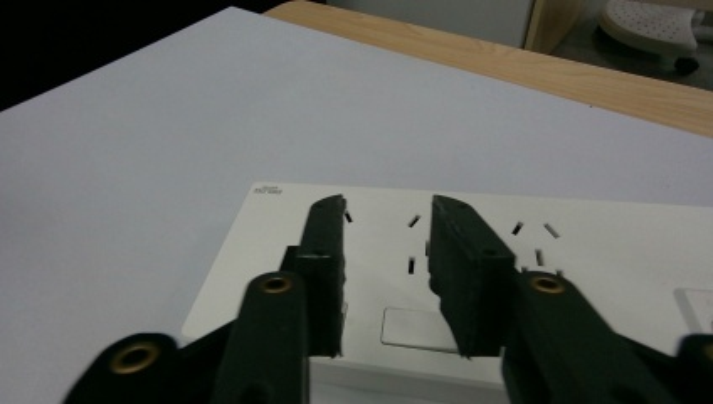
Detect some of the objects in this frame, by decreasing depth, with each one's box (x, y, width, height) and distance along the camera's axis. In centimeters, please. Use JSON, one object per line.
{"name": "white plastic chair", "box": [599, 0, 114, 76], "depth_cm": 131.1}
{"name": "white power strip", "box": [183, 183, 530, 219], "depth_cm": 13.8}

